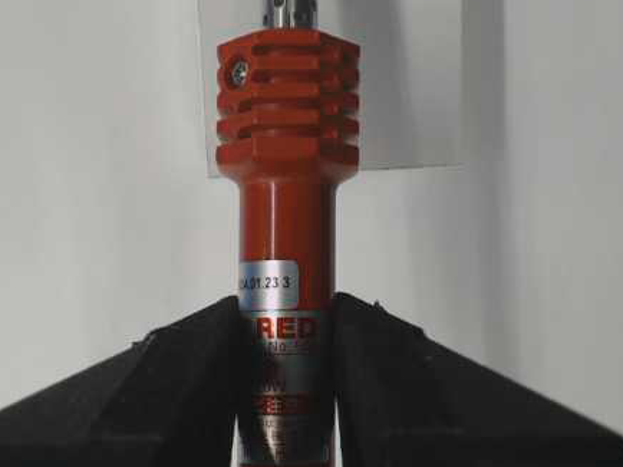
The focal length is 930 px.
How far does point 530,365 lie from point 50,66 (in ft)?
0.444

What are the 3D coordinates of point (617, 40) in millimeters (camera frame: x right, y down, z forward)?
(72, -45, 225)

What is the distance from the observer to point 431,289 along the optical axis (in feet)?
0.747

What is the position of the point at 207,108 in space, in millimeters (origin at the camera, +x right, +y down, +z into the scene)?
(-23, -27, 205)

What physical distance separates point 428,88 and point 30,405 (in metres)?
0.131

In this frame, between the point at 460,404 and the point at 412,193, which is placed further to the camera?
the point at 412,193

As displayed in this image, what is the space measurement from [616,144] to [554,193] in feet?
0.062

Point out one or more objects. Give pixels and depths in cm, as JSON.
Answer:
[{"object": "soldering iron", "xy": [286, 204], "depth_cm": 15.4}]

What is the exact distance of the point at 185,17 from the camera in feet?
0.708

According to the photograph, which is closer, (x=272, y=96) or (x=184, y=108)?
(x=272, y=96)

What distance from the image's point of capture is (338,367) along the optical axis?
149mm

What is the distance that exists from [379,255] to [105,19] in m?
0.084

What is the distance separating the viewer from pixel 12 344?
220mm

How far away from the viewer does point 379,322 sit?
0.134 m

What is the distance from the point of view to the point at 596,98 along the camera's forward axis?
0.226 metres

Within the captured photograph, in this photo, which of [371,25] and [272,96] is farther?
[371,25]

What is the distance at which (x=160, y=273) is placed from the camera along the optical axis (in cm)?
22.1

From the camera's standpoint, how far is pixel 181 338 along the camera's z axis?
0.405ft
